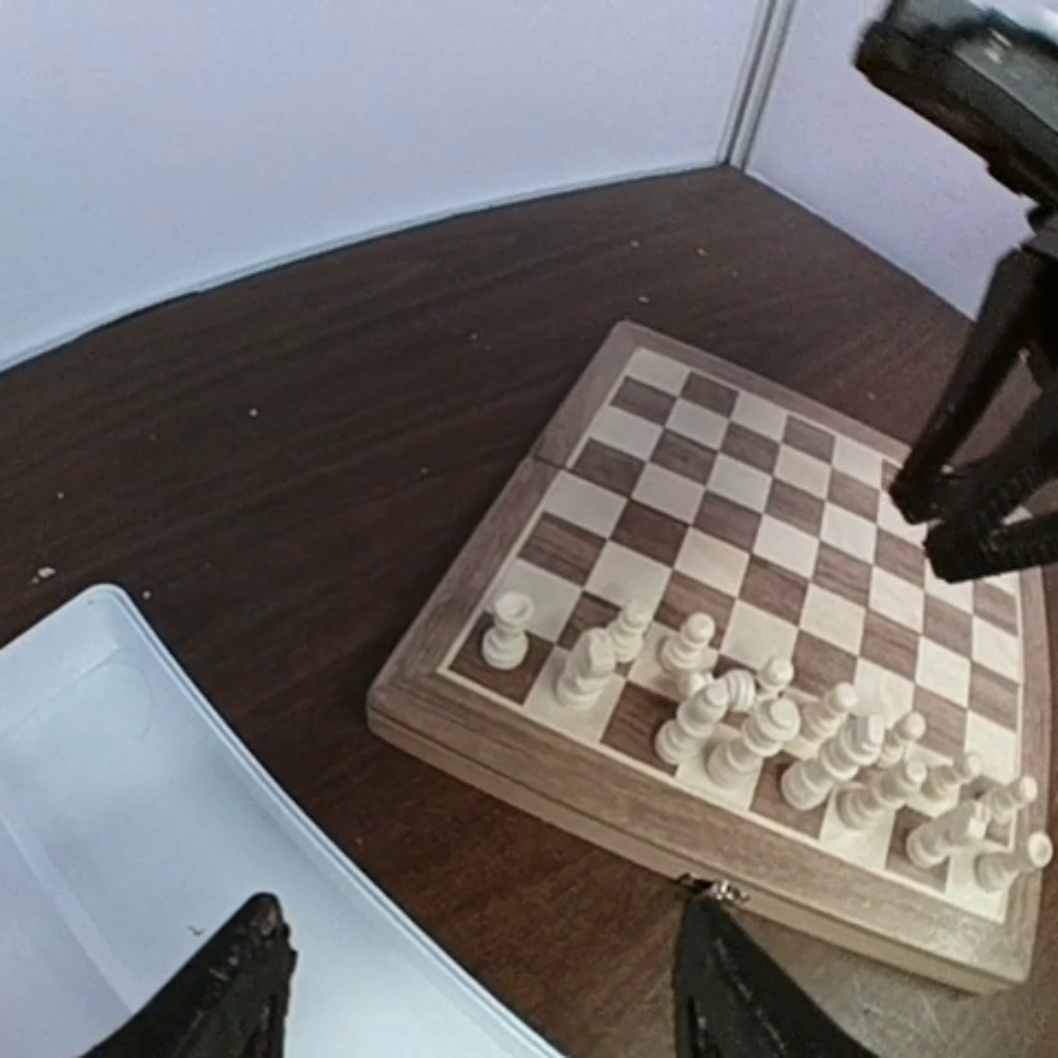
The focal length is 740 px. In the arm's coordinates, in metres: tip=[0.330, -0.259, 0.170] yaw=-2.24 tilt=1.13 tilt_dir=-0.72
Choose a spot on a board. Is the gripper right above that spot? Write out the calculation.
Board: at (684, 486)
Going straight down, the gripper lands at: (434, 1018)
Offset right in the picture ~ 0.108 m
Offset up in the picture ~ 0.226 m
Picture right, in the arm's axes = (cos(yaw), sin(yaw)) = (cos(-2.24), sin(-2.24)) = (-0.620, -0.784)
Picture up, in the arm's axes = (-sin(yaw), cos(yaw)) = (0.784, -0.620)
Move = offset right * picture right + offset up * picture up = 0.108 * (-0.620, -0.784) + 0.226 * (0.784, -0.620) = (0.110, -0.225) m
Target = tip + move = (0.330, -0.259) + (0.110, -0.225) = (0.440, -0.484) m
Distance to move = sqrt(0.110**2 + (-0.225)**2) = 0.250 m
Lined up (within 0.02 m)? 0.250 >= 0.02, so no
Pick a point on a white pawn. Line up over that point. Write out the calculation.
White pawn: at (503, 644)
Going straight down, the gripper lands at: (434, 1018)
Offset right in the picture ~ 0.019 m
Offset up in the picture ~ 0.129 m
Picture right, in the arm's axes = (cos(yaw), sin(yaw)) = (cos(-2.24), sin(-2.24)) = (-0.620, -0.784)
Picture up, in the arm's axes = (-sin(yaw), cos(yaw)) = (0.784, -0.620)
Move = offset right * picture right + offset up * picture up = 0.019 * (-0.620, -0.784) + 0.129 * (0.784, -0.620) = (0.089, -0.095) m
Target = tip + move = (0.330, -0.259) + (0.089, -0.095) = (0.419, -0.354) m
Distance to move = sqrt(0.089**2 + (-0.095)**2) = 0.130 m
Lined up already (within 0.02 m)? 0.130 >= 0.02, so no
